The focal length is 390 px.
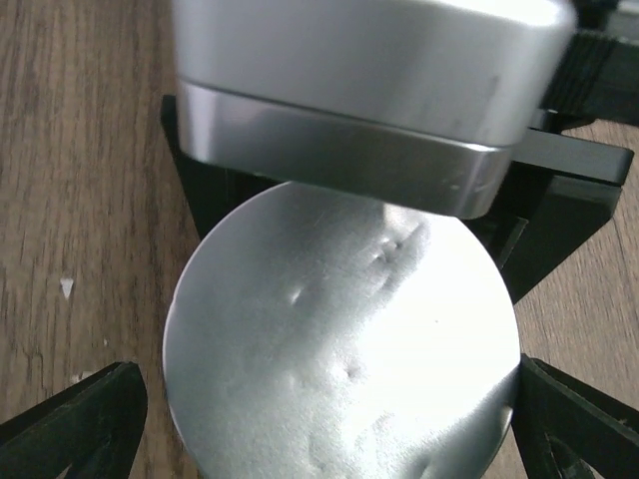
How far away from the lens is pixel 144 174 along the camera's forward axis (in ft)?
0.545

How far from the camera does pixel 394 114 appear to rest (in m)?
0.042

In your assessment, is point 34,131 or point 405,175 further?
point 34,131

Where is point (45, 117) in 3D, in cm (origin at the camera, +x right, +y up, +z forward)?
(-12.3, 5.6, 17.1)

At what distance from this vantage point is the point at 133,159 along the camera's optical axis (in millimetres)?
167

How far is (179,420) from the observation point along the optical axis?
0.276ft

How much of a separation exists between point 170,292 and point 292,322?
86 millimetres

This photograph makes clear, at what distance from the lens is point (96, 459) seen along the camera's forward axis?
0.080 meters

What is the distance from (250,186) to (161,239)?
0.069m

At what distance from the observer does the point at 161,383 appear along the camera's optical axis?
14.8cm

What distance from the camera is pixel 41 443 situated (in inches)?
2.45

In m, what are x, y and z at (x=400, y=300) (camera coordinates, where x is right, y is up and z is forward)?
(0.018, -0.013, 0.091)

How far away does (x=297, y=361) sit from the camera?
0.284ft

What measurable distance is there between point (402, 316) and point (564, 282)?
10.7 cm

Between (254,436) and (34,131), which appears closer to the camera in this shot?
(254,436)

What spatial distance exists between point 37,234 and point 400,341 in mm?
155

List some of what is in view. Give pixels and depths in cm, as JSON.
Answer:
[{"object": "round lid", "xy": [339, 339], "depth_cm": 8.8}]

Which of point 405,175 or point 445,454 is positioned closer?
point 405,175
